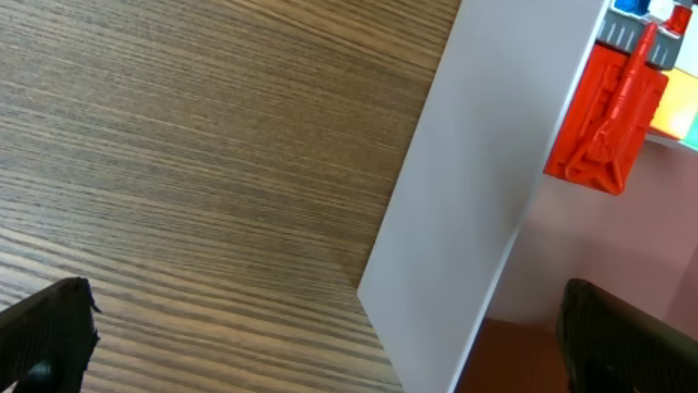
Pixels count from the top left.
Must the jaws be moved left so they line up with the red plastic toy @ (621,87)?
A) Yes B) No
B
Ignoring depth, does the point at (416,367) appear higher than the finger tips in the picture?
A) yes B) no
B
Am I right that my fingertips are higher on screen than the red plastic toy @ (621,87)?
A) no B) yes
A
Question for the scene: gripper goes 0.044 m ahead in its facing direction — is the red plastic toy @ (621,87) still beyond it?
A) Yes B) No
A
